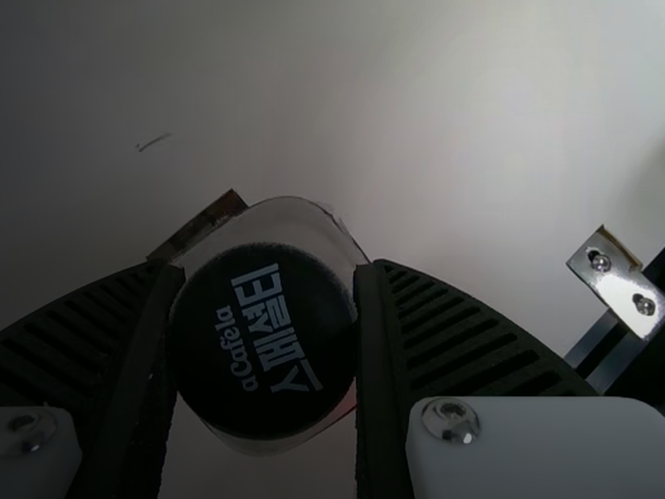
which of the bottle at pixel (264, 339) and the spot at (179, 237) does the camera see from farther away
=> The spot at (179, 237).
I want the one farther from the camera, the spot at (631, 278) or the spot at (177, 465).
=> The spot at (631, 278).
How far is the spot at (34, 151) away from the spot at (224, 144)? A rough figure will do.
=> 122 millimetres.
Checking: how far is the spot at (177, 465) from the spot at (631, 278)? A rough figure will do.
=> 311 millimetres.
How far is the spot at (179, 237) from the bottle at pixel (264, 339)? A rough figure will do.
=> 228 millimetres.
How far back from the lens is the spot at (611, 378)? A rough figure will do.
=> 333 millimetres.
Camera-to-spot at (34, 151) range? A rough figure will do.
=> 312 millimetres.
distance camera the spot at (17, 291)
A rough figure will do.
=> 299 millimetres.
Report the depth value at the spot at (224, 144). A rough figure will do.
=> 327 millimetres.
